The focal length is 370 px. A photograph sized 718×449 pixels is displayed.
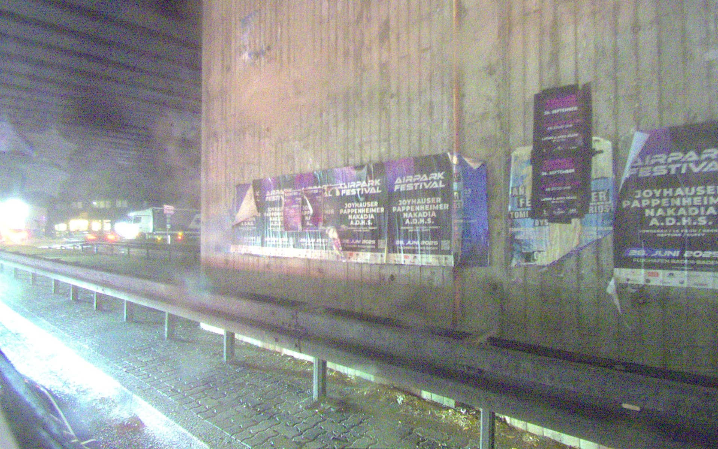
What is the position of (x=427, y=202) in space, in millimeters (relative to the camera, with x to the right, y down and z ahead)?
(572, -154, 2885)

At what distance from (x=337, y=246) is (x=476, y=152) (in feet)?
4.70

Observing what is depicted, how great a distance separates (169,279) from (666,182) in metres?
10.8

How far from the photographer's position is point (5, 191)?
4712 cm

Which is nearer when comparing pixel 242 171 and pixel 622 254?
pixel 622 254

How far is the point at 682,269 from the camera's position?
1.95 metres

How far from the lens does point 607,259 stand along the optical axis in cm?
215

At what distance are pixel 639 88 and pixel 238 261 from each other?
3975mm

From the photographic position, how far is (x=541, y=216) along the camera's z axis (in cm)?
241

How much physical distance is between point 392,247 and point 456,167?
81 centimetres

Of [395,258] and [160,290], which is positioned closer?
[395,258]

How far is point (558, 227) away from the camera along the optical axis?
2.33 m

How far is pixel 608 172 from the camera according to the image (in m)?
2.16

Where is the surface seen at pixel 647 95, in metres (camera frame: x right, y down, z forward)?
(1.63, -0.69, 2.07)

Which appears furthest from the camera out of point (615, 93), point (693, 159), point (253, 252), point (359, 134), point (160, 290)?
point (160, 290)

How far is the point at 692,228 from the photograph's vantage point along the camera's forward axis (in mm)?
1930

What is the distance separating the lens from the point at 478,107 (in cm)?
272

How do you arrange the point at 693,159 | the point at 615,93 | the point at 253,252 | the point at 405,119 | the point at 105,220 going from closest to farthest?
the point at 693,159, the point at 615,93, the point at 405,119, the point at 253,252, the point at 105,220

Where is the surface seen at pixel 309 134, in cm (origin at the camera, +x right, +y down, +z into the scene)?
(-45, -88, 378)

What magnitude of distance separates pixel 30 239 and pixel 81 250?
2647cm

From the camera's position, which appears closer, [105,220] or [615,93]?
[615,93]

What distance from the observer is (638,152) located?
6.77 feet

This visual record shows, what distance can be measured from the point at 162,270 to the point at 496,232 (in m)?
13.1
